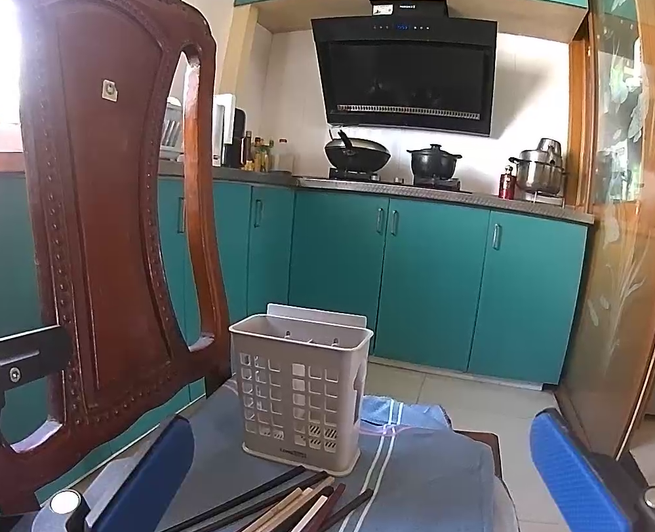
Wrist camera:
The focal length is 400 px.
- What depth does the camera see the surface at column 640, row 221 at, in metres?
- ~0.921 m
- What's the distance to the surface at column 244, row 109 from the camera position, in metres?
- ~2.095 m
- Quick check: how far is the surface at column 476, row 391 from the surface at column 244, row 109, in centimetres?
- ~185.1 cm
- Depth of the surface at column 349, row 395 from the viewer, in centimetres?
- ~38.7 cm
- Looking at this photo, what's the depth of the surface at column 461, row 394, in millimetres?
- ~1499 mm
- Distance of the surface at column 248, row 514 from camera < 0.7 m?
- yes
